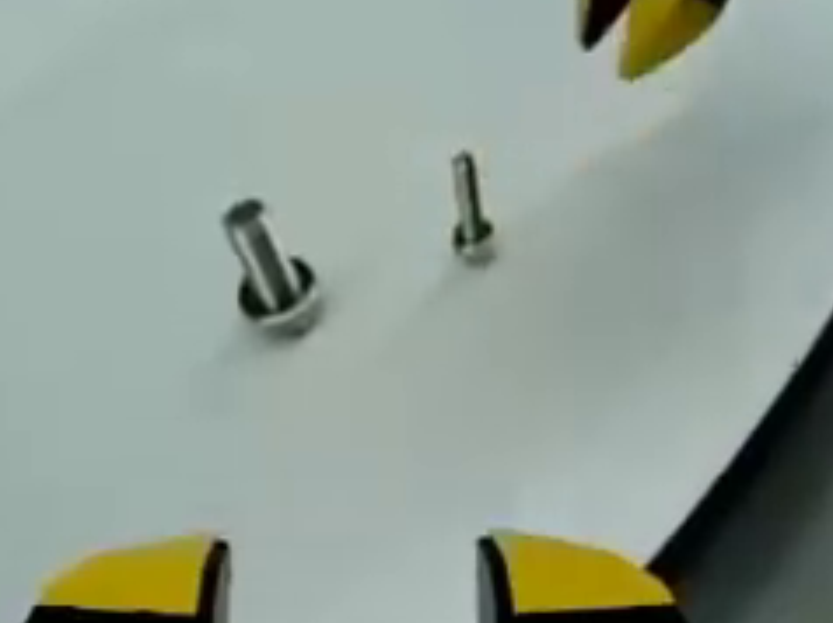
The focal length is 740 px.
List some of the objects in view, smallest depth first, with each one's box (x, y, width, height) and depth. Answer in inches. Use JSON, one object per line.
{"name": "silver metal bolt", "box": [224, 200, 77, 115], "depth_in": 12.1}
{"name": "silver metal bolt", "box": [452, 150, 42, 112], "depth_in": 13.1}

